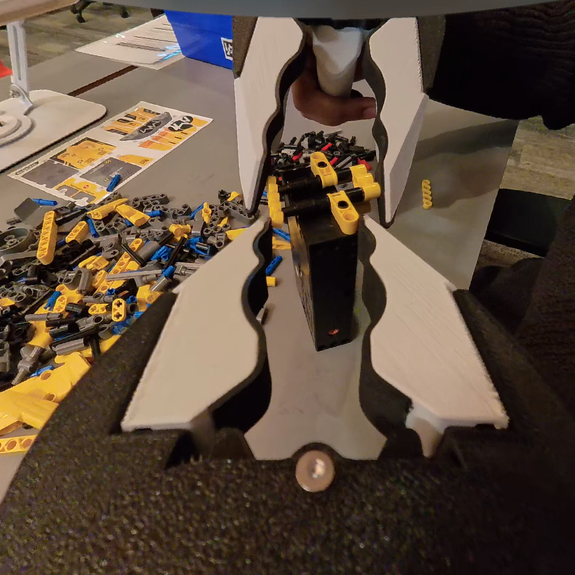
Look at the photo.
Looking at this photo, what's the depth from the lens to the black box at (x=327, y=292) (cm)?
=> 17.4 cm.
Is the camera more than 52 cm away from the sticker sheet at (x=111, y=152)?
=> No.
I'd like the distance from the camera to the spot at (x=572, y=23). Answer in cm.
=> 22.0 cm.
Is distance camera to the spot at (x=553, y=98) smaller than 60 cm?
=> Yes.
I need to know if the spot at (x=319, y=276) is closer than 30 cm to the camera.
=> Yes.
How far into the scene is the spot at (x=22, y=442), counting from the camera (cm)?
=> 21.1 cm.
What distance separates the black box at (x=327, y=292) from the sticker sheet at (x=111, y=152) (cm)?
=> 35.5 cm.
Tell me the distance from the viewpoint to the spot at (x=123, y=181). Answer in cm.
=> 36.5 cm.
